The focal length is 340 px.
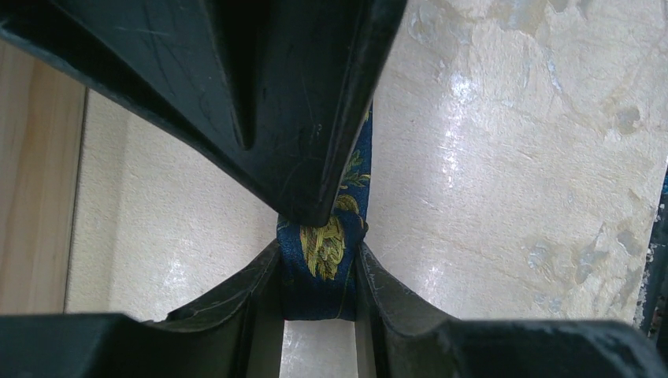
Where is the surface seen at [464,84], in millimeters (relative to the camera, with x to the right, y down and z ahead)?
(58, -48, 155)

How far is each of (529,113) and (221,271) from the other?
0.525 feet

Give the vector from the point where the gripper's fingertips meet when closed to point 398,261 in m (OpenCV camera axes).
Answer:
(0.035, 0.009, 0.010)

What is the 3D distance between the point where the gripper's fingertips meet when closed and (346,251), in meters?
0.030

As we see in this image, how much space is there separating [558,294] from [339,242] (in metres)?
0.116

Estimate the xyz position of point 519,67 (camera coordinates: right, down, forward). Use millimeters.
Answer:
(83, -57, 155)

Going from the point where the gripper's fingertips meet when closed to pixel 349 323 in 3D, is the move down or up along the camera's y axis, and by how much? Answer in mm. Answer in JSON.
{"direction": "down", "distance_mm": 38}

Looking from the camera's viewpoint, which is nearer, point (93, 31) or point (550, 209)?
point (93, 31)

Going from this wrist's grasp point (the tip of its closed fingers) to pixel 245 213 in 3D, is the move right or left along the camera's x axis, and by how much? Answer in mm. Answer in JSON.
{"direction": "left", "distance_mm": 35}

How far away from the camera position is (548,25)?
155 mm

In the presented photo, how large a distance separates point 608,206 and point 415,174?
3.69 inches

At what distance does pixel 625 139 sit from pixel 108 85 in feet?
0.664

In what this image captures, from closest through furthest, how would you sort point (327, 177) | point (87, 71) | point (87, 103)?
point (87, 71) < point (327, 177) < point (87, 103)

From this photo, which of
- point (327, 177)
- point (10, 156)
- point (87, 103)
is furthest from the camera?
point (87, 103)

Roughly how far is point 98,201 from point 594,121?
0.232m

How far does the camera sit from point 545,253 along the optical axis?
160 mm

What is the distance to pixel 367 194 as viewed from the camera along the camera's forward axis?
0.456 ft

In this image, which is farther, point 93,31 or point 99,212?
point 99,212

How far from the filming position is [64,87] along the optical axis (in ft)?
0.459

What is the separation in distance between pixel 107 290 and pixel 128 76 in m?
0.129

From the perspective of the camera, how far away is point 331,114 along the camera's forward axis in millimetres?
69

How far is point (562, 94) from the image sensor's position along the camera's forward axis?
156mm

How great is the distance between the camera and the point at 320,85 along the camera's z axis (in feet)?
0.213

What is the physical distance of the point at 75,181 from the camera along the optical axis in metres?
0.152

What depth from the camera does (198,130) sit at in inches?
3.07

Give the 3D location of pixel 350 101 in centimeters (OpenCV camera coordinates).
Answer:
(0.2, -1.7, 6.4)

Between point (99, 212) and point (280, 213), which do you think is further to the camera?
point (99, 212)
